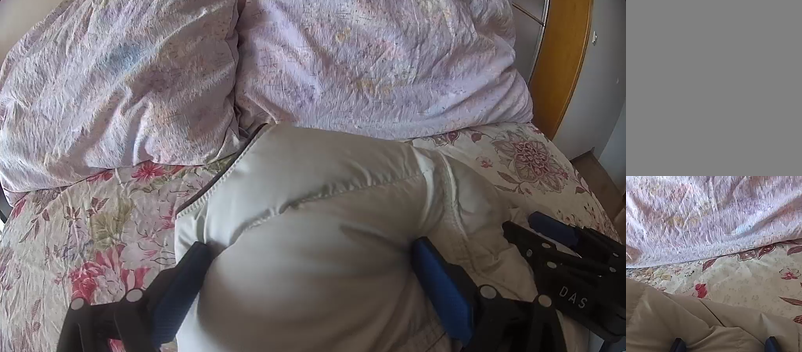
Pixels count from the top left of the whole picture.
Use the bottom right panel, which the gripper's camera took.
Quick sanity check: the spot at (745, 348) more than 6 cm out from the camera?
A: Yes B: No
A: Yes
Measure the spot at (721, 256) to the spot at (681, 255), straight line.
A: 6.5 cm B: 4.2 cm
A: 6.5 cm
How much distance separates the camera from the spot at (641, 306)?
A: 18.1 cm B: 11.0 cm
B: 11.0 cm
How far into the scene is the spot at (697, 230), counting from the camera?
A: 15.1 cm B: 27.9 cm
B: 27.9 cm
is the spot at (785, 277) more distant from the lens than the spot at (681, 255)
A: Yes B: No
B: No
